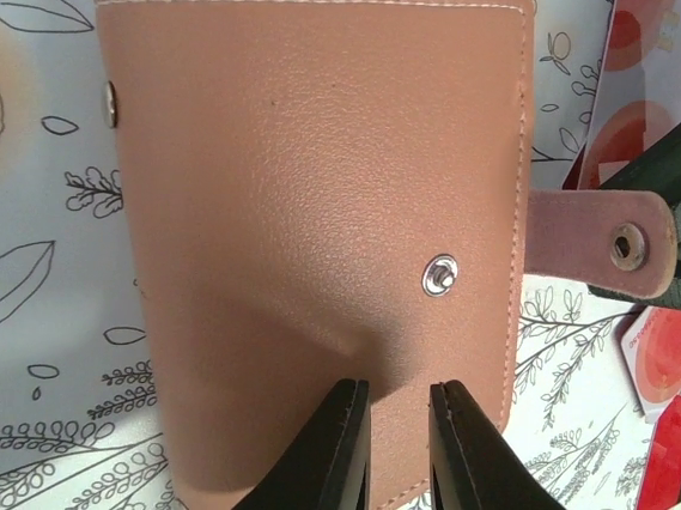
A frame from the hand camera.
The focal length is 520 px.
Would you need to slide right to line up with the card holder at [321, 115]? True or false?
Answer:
False
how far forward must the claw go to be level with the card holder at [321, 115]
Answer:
6 millimeters
